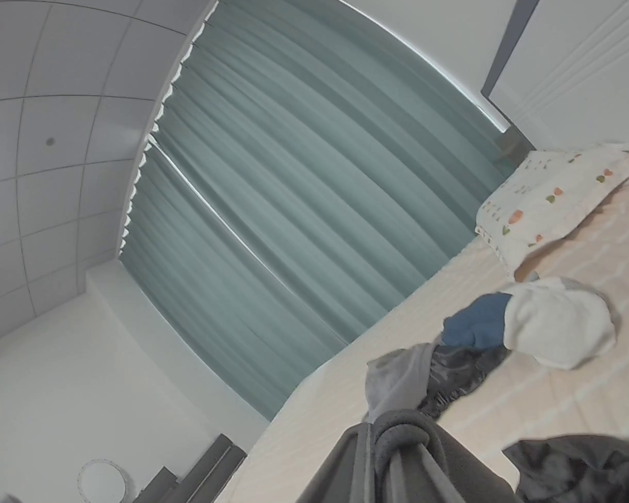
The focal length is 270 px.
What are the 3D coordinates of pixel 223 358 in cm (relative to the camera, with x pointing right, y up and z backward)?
(-99.0, -108.8, -266.2)

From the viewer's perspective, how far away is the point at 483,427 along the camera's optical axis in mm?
277

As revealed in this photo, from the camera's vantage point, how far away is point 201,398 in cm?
253.0

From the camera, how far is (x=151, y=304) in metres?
2.964

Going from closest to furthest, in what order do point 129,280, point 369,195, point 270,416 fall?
point 369,195, point 270,416, point 129,280

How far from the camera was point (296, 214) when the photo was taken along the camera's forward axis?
183.5 centimetres

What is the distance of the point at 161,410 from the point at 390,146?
3.230 metres

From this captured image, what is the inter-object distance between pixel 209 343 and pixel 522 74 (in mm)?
3097

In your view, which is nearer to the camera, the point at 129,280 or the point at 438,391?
the point at 438,391

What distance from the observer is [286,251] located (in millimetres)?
1947

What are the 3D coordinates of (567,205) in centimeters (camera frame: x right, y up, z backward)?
(54.2, 12.3, -42.2)

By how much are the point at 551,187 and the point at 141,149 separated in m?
3.019

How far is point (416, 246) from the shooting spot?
153.2 centimetres

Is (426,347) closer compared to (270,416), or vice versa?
(426,347)

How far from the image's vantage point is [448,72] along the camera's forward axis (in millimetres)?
1132

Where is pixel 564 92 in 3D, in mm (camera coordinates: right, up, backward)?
(574, 420, -424)

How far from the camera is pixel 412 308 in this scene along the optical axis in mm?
1069

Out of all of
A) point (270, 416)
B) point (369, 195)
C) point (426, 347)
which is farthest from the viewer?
point (270, 416)

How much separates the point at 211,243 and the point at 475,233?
2002 mm

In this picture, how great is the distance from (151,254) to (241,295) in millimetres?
1254

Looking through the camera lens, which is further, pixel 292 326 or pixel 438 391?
pixel 292 326

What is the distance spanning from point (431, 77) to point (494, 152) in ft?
1.793

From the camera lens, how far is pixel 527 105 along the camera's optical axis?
2.134 ft
